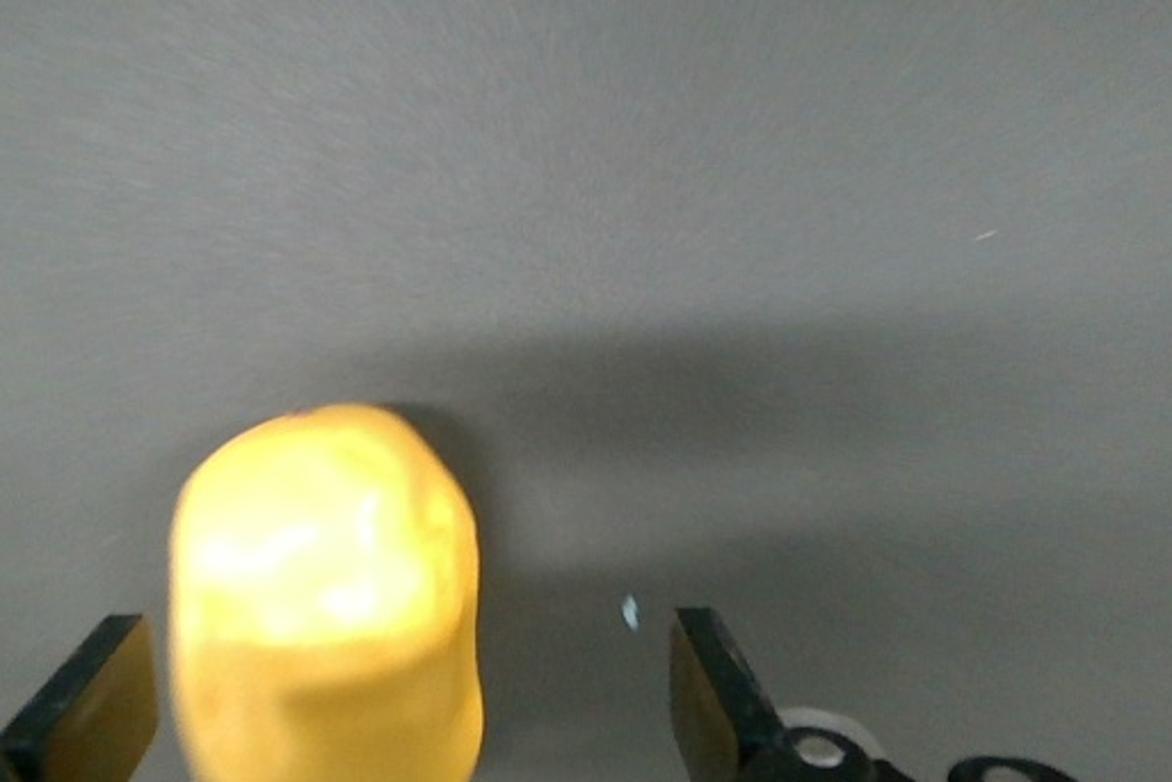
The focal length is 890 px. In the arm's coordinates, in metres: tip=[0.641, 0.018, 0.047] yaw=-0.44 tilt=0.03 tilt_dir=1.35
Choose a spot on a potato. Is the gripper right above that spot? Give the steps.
Potato: pixel (327, 625)
Spot straight below the gripper: (415, 669)
Offset right in the picture: about -0.014 m
Offset up in the picture: about 0.011 m
Picture right, in the arm's axes = (cos(yaw), sin(yaw)) = (cos(-0.44), sin(-0.44)) = (0.905, -0.426)
Picture up, in the arm's axes = (-sin(yaw), cos(yaw)) = (0.426, 0.905)
Move = offset right * picture right + offset up * picture up = -0.014 * (0.905, -0.426) + 0.011 * (0.426, 0.905) = (-0.008, 0.016) m
New position = tip + move = (0.641, 0.018) + (-0.008, 0.016) = (0.633, 0.034) m
Distance to move = sqrt((-0.008)^2 + 0.016^2) = 0.018 m
Lined up (within 0.02 m)? 0.018 < 0.02, so yes
